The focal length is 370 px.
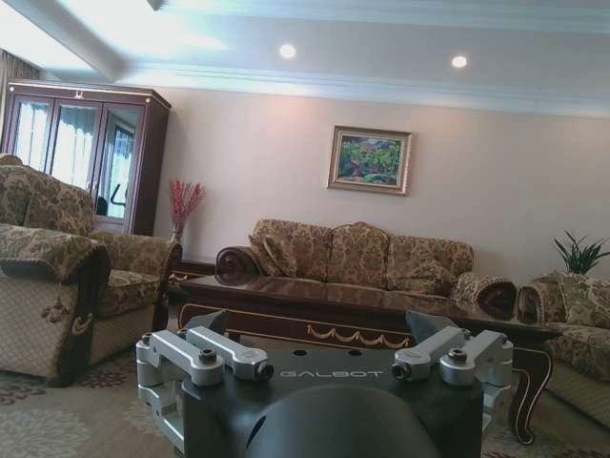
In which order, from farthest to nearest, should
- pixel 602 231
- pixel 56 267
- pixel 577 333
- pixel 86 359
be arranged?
pixel 602 231 → pixel 577 333 → pixel 86 359 → pixel 56 267

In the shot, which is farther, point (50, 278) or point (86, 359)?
point (86, 359)

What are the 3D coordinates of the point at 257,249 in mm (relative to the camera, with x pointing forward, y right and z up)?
(3070, -350, -150)

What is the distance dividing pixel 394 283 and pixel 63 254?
8.294 ft

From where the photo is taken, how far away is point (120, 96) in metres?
3.616

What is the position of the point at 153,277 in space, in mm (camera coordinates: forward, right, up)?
(2273, -896, -281)

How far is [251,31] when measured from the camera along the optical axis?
321.8 centimetres

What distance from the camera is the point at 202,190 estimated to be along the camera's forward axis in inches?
154.51

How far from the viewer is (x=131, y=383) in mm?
1730

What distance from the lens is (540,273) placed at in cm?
346.2

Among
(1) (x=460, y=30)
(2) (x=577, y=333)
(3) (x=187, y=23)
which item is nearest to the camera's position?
(2) (x=577, y=333)

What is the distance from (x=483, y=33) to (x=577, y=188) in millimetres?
1804

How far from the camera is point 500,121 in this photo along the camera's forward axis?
12.046 ft

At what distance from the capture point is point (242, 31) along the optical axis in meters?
3.251

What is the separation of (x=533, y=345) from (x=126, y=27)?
3948 mm

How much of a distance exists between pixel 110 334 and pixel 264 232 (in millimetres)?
1796

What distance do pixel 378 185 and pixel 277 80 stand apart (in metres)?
1.533

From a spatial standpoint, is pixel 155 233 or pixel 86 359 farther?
pixel 155 233

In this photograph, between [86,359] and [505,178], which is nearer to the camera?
[86,359]

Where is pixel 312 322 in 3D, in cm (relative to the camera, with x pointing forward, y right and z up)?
(169.3, 5.3, -41.6)

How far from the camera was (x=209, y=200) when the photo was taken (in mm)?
3920

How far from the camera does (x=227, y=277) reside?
2188 mm

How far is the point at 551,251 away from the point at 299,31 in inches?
121.43
